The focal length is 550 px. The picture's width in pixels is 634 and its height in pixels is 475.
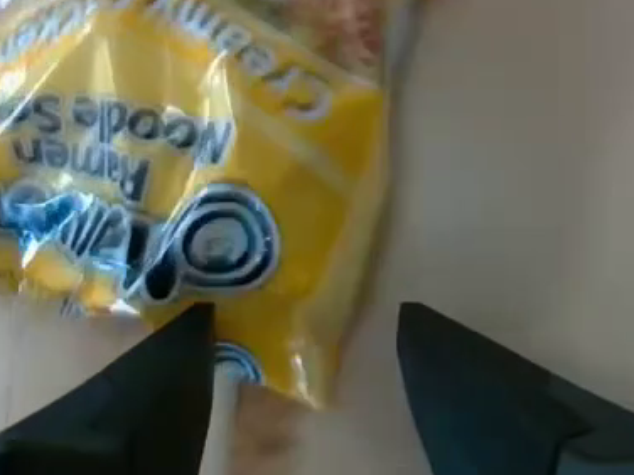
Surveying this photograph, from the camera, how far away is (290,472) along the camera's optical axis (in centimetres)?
11.4

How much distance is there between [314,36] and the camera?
0.368 feet

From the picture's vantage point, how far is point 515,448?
70mm

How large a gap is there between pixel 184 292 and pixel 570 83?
0.094 m

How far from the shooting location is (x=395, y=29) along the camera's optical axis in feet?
0.453

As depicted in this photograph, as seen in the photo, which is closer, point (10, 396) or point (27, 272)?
point (27, 272)

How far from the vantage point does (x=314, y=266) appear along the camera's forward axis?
0.110 m

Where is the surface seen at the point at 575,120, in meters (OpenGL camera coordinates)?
(0.055, 0.025, -0.122)

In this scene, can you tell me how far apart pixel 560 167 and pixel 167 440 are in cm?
9.6

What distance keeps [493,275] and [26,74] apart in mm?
109

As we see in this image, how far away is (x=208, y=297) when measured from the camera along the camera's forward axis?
0.344ft

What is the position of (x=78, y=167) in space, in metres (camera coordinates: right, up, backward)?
(-0.050, 0.015, -0.109)

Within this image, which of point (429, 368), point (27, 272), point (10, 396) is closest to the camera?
point (429, 368)

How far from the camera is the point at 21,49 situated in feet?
0.386

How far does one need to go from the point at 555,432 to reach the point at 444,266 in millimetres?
58

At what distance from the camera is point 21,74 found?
0.114m

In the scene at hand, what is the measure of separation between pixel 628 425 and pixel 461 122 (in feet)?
0.257

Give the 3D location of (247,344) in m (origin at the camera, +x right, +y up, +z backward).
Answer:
(-0.014, -0.022, -0.109)

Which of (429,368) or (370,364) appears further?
(370,364)

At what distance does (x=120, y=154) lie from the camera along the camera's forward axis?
0.106 metres

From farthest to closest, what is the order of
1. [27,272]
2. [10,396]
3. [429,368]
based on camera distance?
[10,396], [27,272], [429,368]

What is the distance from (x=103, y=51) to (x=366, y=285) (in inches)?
2.93
